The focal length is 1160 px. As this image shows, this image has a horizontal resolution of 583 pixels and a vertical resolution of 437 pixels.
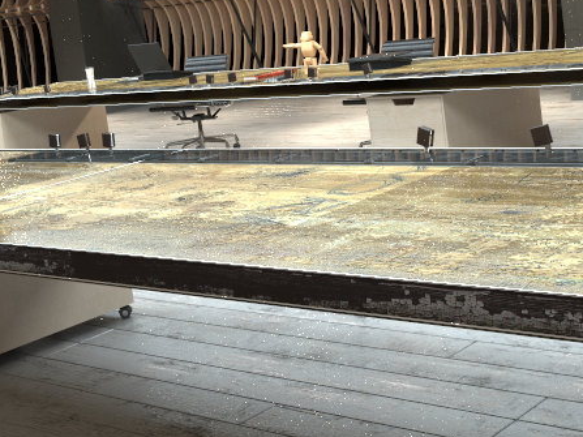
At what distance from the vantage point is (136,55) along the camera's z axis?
9368 mm

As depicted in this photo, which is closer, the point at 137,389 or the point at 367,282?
the point at 367,282

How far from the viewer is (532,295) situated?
224 cm

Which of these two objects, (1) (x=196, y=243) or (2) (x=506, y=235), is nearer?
(2) (x=506, y=235)

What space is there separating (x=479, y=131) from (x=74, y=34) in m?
9.03

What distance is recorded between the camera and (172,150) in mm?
4973

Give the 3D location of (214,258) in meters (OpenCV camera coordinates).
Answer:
(-0.19, 0.10, 2.88)

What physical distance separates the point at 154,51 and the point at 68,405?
17.6ft

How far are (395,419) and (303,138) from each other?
22.3 ft

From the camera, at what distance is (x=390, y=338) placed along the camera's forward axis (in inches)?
178

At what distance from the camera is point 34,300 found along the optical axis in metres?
4.86

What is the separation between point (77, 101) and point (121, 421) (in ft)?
18.9

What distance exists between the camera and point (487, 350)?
13.9 feet

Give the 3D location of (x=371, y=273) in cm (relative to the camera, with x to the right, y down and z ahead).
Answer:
(17, 12, 255)

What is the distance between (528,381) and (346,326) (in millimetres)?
1011

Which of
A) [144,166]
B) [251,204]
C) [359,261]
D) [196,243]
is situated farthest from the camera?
[144,166]

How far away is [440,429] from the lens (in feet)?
11.8

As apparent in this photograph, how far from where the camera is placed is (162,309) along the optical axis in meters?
5.33

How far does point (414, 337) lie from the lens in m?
4.49

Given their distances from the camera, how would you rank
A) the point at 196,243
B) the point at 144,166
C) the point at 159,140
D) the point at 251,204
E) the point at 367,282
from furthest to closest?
the point at 159,140, the point at 144,166, the point at 251,204, the point at 196,243, the point at 367,282

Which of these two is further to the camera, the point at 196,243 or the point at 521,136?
the point at 521,136

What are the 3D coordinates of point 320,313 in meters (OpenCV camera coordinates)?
(0.12, 0.40, 4.95)

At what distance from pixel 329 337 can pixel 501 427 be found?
1177 mm
